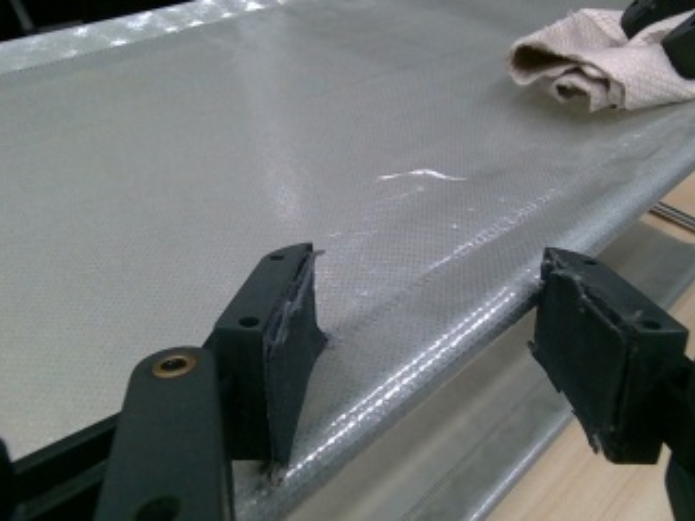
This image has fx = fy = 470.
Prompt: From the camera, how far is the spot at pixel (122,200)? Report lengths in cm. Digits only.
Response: 21.5

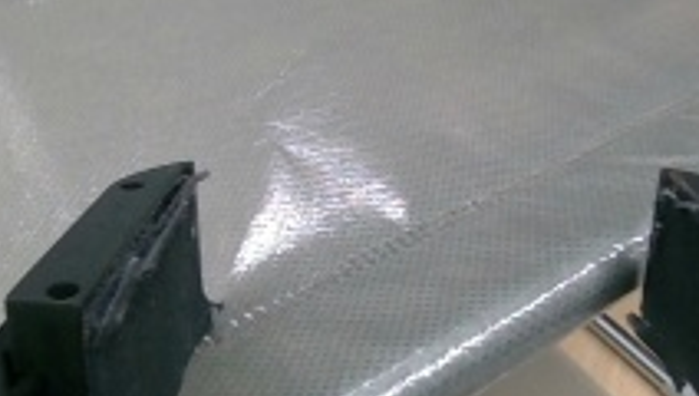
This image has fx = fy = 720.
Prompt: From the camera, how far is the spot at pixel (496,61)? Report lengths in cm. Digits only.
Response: 20.7

